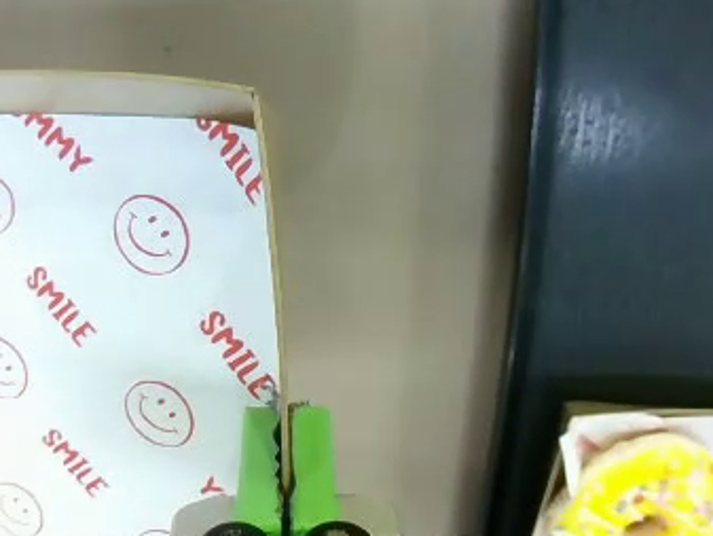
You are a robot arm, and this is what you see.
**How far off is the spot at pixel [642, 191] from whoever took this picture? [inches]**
12.7 in

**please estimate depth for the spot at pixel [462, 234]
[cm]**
33.3 cm

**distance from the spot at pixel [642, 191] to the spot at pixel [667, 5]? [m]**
0.082 m

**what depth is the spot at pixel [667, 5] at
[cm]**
29.9 cm

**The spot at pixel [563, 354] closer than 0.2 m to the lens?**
no

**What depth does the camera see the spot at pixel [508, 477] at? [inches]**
14.3 in

